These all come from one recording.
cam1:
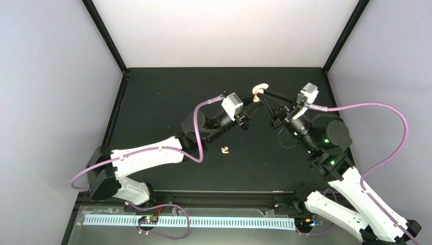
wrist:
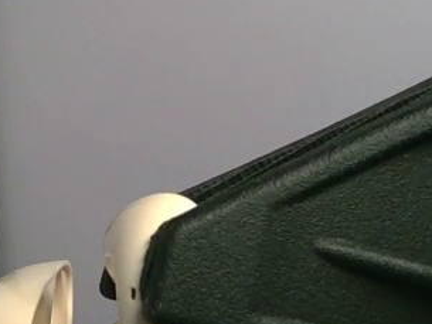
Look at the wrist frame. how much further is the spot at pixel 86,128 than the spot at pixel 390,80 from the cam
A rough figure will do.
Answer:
6 inches
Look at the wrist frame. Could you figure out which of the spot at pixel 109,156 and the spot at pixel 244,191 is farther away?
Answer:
The spot at pixel 109,156
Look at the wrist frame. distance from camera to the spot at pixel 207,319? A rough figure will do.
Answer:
3 inches
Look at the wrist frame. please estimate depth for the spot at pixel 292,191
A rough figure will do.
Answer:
3 inches
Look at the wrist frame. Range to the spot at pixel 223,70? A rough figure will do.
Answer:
25 inches
